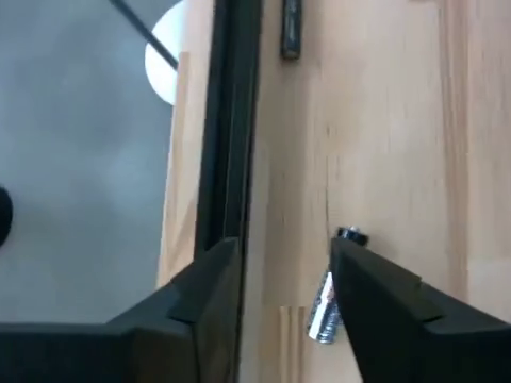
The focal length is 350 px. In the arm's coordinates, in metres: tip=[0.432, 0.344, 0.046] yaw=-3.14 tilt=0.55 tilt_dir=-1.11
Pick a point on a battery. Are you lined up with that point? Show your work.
Battery: at (323, 309)
Going straight down, the gripper lands at: (309, 250)
Gap right in the picture ≈ 0.005 m
Gap up in the picture ≈ -0.026 m
Picture right, in the arm's axes = (cos(yaw), sin(yaw)) = (cos(-3.14), sin(-3.14)) = (-1.000, -0.002)
Picture up, in the arm's axes = (-sin(yaw), cos(yaw)) = (0.002, -1.000)
Move = gap right * picture right + gap up * picture up = 0.005 * (-1.000, -0.002) + (-0.026) * (0.002, -1.000) = (-0.005, 0.026) m
Target = tip + move = (0.432, 0.344) + (-0.005, 0.026) = (0.427, 0.370) m
Distance to move = sqrt((-0.005)^2 + 0.026^2) = 0.026 m
Lined up (within 0.02 m)? 0.026 >= 0.02, so no
